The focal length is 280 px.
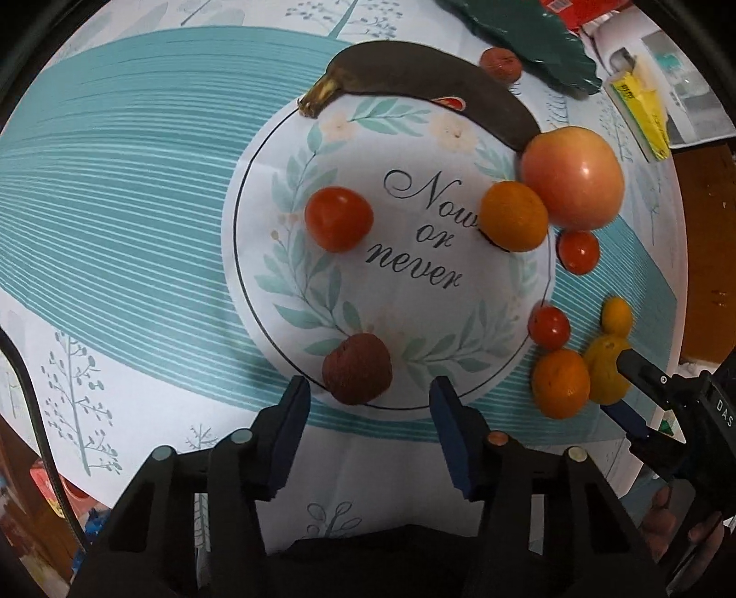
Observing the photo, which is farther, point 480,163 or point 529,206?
point 480,163

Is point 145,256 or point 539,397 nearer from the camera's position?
point 145,256

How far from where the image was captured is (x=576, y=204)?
11.0 centimetres

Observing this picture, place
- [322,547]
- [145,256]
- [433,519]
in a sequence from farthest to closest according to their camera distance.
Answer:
[433,519] > [322,547] > [145,256]

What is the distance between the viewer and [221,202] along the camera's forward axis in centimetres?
11.7

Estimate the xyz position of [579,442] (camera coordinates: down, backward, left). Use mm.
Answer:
(125, -193, -205)

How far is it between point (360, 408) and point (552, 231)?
0.173 metres

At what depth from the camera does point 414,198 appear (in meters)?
0.138

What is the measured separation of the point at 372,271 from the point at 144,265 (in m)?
0.119

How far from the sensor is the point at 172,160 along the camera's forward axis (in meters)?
0.107

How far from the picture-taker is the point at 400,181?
136mm

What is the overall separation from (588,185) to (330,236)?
131 mm

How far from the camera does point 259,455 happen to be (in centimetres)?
7.0

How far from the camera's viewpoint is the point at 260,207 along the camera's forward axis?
0.122m

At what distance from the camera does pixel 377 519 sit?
14.9 cm

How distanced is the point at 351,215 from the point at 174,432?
0.144 m

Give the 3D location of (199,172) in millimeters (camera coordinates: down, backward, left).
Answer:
(-71, -112, 84)

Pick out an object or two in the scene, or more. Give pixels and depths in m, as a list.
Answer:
- worktop cloth (391,239): 0.137 m
